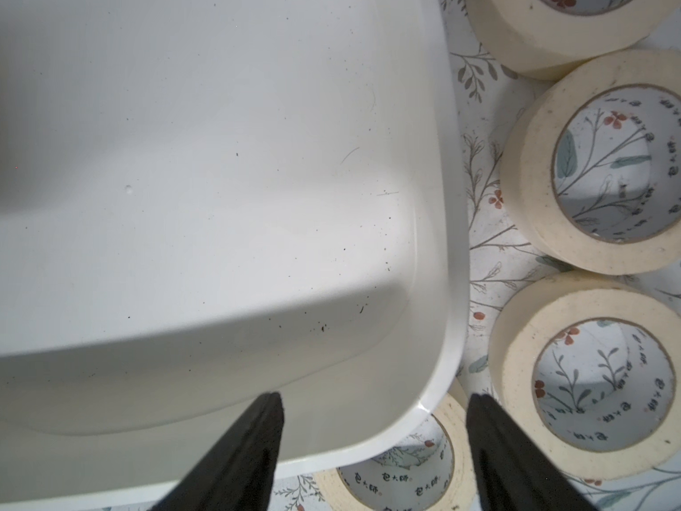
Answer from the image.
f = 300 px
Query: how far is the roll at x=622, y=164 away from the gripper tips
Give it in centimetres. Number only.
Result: 21.8
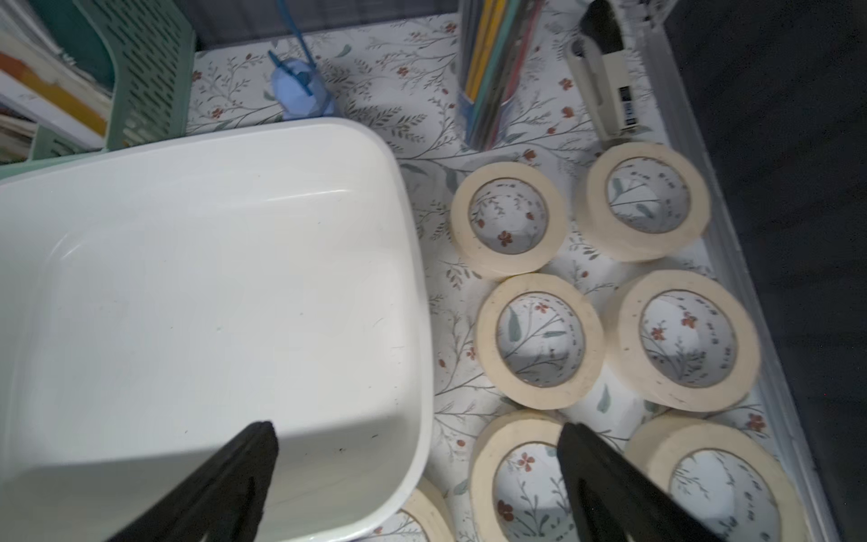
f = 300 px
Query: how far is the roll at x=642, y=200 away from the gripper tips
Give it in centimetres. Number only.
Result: 37.5
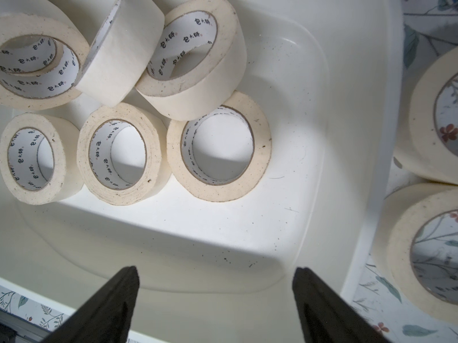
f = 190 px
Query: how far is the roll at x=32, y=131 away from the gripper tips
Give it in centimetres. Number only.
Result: 33.9
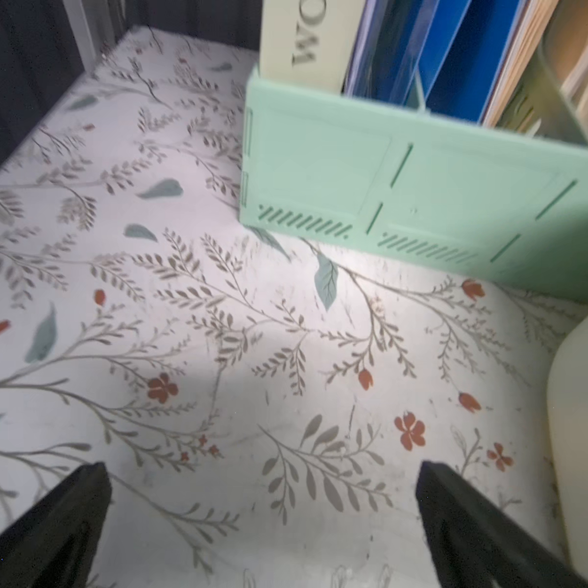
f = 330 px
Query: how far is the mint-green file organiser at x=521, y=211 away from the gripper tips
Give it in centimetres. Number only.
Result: 18.4
